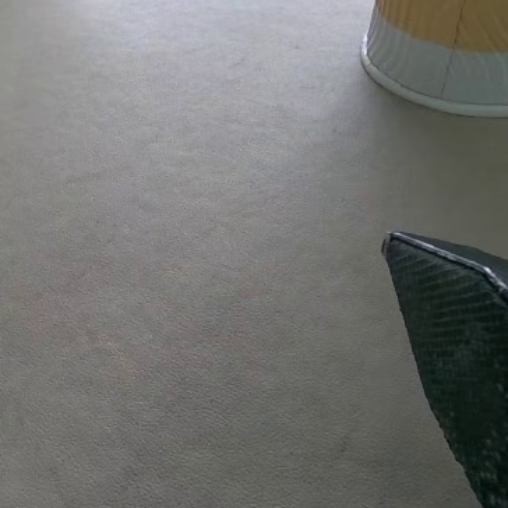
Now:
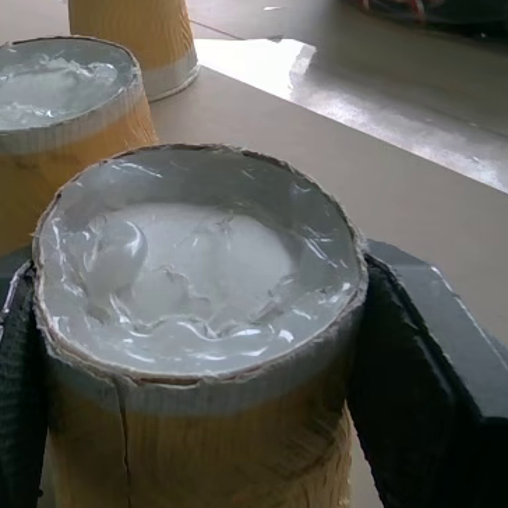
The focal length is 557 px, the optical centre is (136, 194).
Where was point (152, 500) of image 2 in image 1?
moved
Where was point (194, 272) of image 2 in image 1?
out of view
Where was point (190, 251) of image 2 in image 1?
out of view
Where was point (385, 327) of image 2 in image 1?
on the gripper
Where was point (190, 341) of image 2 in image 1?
out of view
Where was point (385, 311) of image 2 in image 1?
on the gripper
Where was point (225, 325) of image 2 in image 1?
out of view
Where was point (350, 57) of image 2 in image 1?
out of view
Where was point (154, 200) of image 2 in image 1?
out of view
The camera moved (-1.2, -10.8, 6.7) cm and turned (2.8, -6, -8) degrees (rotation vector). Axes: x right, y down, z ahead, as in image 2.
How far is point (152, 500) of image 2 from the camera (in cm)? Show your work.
Match in image 1: it moved, so can't triangulate
Depth ≈ 7.7 cm
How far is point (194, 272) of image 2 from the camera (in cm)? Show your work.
Match in image 1: out of view, so can't triangulate
Depth ≈ 8.6 cm
